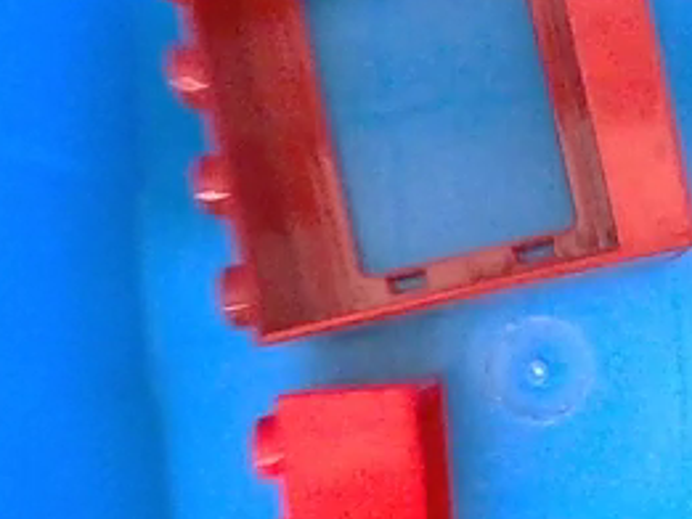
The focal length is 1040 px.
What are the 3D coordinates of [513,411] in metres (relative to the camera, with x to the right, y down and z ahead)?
(0.026, 0.024, 0.162)

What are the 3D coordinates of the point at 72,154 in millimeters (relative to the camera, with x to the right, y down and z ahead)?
(-40, -15, 152)

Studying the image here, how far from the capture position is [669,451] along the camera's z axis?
158 mm

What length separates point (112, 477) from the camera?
5.99 inches

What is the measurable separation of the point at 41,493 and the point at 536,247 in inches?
3.25

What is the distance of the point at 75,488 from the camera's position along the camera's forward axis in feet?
0.46

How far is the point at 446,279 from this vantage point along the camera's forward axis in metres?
0.16

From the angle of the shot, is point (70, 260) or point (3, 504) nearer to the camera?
point (3, 504)

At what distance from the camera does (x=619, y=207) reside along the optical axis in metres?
0.13

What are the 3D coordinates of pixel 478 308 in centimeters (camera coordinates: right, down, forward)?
(2.1, 0.8, 16.5)

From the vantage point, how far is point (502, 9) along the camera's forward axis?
0.17 meters

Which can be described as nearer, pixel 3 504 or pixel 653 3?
pixel 3 504

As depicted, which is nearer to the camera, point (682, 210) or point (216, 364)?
point (682, 210)

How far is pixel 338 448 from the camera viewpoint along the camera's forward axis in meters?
0.14

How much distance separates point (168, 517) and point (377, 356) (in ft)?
0.15

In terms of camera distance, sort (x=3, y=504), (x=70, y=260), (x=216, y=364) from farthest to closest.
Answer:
(x=216, y=364) → (x=70, y=260) → (x=3, y=504)

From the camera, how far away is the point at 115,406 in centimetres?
15.6

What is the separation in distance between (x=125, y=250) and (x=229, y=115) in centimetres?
3.2

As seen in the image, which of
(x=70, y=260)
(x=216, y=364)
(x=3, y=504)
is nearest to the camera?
(x=3, y=504)

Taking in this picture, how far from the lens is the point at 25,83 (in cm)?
14.1

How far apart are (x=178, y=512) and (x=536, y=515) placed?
6.0 centimetres

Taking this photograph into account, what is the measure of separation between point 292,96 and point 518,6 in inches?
1.44

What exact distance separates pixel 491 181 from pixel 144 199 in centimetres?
5.7
